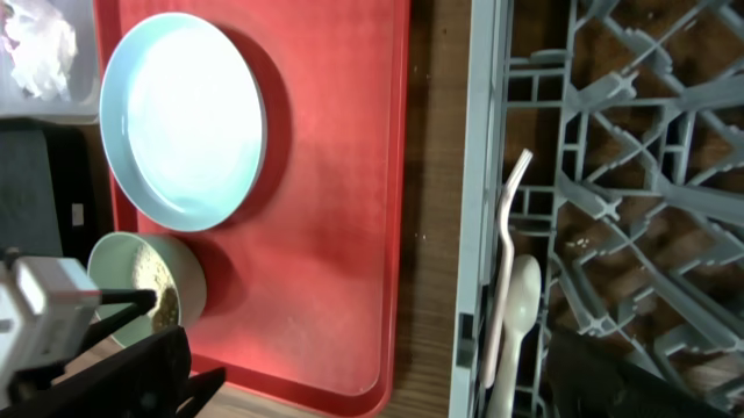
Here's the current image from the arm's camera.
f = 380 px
Prompt: Check whether the white spoon near (523, 297) sits less than 8 centimetres away from the jaw tips.
Response: no

